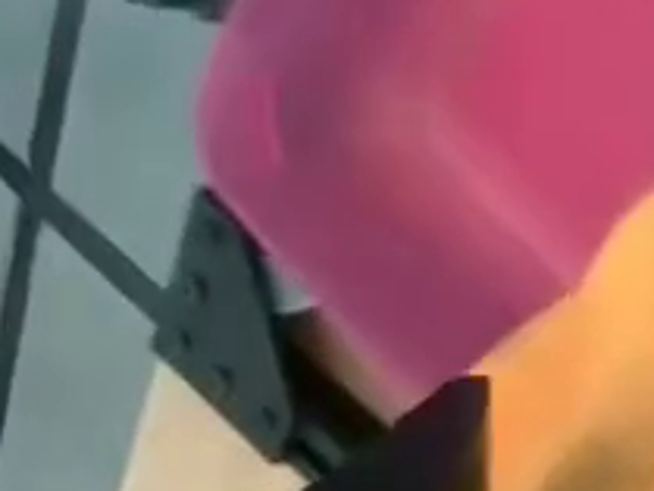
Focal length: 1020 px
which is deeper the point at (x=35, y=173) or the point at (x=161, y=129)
My answer is the point at (x=35, y=173).
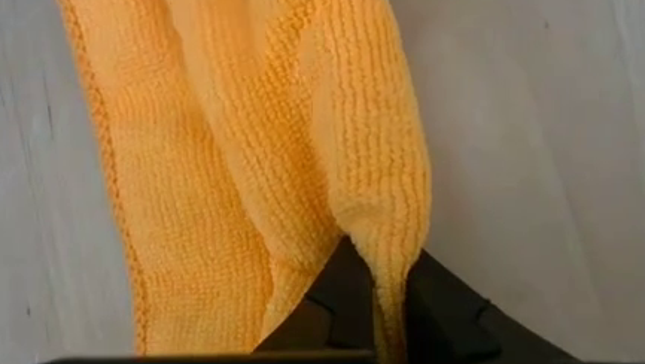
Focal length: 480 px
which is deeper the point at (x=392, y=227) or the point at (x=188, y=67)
My answer is the point at (x=188, y=67).
